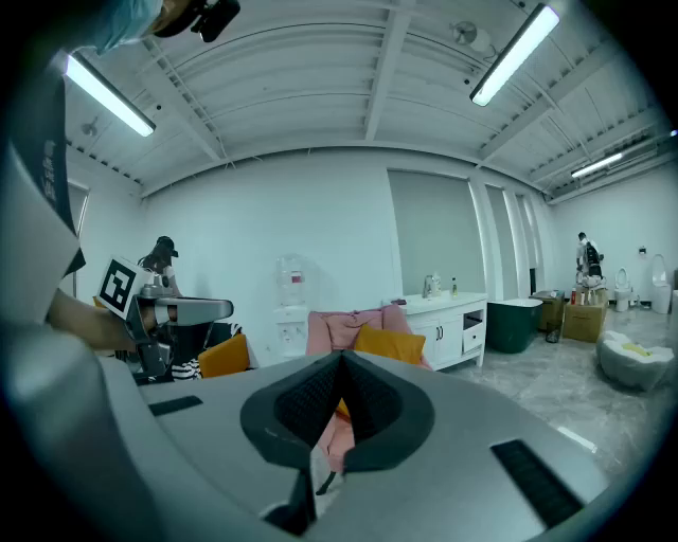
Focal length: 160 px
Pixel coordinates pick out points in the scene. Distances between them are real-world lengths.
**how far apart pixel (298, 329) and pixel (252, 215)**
Around 1.40 metres, point to point.

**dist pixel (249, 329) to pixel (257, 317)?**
~0.19 metres

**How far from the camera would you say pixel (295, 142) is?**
About 1.60 metres from the camera.

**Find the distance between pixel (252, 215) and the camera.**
Its depth is about 1.69 metres.

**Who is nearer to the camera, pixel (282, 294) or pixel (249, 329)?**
Pixel (282, 294) is the nearer one.

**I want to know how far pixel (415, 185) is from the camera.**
2.00 metres from the camera.

